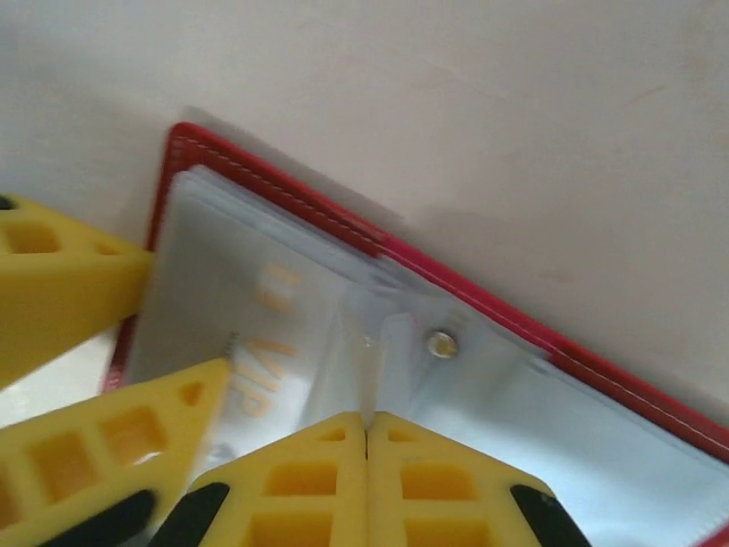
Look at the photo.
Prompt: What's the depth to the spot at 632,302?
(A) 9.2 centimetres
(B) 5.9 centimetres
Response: A

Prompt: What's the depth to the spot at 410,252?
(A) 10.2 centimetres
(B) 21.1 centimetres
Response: A

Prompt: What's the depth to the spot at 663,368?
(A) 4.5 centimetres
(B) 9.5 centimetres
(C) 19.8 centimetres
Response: B

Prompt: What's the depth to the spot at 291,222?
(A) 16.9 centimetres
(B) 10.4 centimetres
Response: B

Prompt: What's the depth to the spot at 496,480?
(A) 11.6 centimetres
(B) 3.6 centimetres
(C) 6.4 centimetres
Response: C

